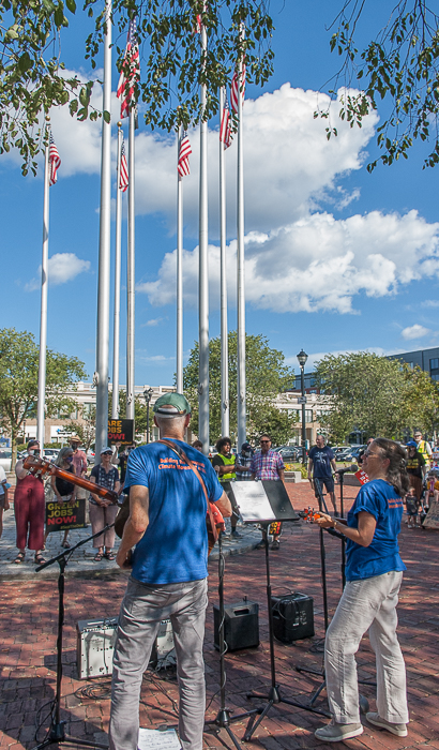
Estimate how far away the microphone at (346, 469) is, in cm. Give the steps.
Opposite edges: (336, 473), (358, 466)
Physical span parallel to the image plane ~ 19.3 cm
Span in the image = sqrt((358 - 336)**2 + (473 - 466)**2) = 23 px
Focal length ~ 500 px
Distance = focal length * physical span / span in the image = 500 * 19.3 / 23 = 419.6 cm
